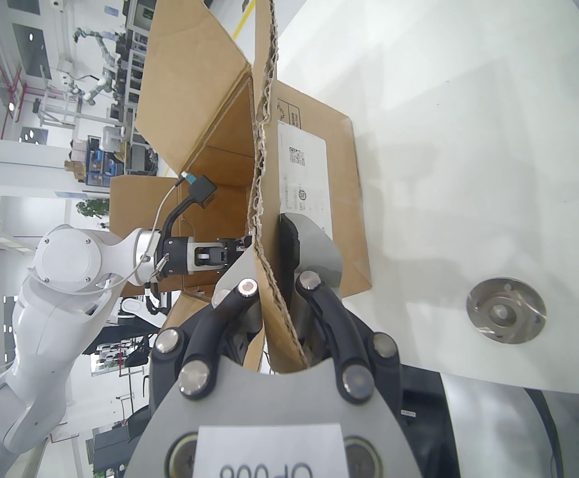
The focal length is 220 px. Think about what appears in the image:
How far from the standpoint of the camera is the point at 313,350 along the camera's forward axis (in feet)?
0.282

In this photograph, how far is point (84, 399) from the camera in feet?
13.322

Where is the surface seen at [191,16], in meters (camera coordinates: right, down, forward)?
(-0.085, -0.208, 0.196)

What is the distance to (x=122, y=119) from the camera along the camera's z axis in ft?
14.512

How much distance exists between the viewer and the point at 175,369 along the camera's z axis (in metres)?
0.062

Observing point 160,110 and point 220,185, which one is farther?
point 220,185

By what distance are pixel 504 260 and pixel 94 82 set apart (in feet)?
21.552

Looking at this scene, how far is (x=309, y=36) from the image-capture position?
1.159ft

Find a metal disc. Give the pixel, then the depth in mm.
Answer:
(505, 310), 165 mm

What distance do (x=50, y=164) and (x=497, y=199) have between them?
692.0 centimetres

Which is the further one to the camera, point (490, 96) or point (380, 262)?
point (380, 262)

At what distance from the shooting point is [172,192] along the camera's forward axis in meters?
0.409

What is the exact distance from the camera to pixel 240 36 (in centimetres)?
187.8

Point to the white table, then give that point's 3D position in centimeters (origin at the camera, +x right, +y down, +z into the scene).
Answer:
(453, 136), at (17.3, -9.4, 20.2)

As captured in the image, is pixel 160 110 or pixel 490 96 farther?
pixel 160 110

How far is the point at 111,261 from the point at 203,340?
275 mm

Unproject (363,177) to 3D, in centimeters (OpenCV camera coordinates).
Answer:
(11.0, -7.1, 28.3)

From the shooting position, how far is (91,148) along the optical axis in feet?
15.005

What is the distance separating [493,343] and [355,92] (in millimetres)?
326
